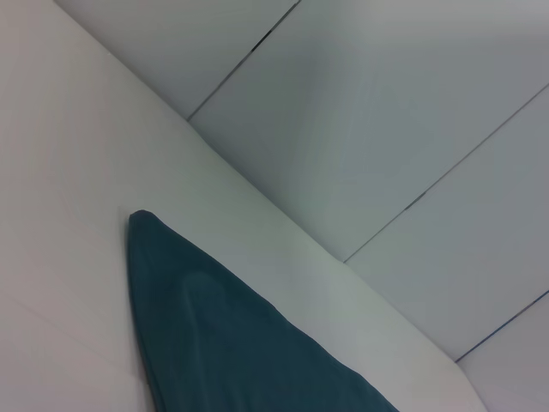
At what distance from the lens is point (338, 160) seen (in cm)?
91.1

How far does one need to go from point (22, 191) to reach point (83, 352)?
0.137 metres

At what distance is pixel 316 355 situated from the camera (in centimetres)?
55.4

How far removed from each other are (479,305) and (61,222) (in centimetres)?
94.6

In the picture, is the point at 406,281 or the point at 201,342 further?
the point at 406,281

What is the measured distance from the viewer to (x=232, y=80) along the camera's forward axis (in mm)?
843

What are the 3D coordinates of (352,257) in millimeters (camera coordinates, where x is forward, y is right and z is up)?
(996, 159, -92)

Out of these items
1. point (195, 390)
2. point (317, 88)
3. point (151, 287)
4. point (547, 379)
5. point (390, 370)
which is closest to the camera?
point (195, 390)

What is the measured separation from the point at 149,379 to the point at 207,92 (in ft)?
1.962

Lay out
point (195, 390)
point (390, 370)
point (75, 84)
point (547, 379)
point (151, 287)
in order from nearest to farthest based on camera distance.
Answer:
point (195, 390)
point (151, 287)
point (75, 84)
point (390, 370)
point (547, 379)

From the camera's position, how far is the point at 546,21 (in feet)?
2.759

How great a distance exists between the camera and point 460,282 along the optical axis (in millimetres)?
1063

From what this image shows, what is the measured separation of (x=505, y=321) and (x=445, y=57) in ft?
1.980

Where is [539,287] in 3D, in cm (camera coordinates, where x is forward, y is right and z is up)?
(109.9, 56.4, -16.3)

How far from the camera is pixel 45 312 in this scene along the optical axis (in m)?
0.303

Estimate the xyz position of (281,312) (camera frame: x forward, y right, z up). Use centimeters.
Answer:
(57.9, 1.4, -11.3)

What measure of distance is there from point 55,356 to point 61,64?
1.438ft

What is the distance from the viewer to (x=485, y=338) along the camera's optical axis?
3.754 feet

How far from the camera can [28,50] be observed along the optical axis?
0.575 meters

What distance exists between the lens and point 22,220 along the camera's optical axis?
35.1cm

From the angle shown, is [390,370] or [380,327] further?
[380,327]

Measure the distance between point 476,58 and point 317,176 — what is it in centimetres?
31.8

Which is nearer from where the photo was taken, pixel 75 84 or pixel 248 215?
pixel 75 84
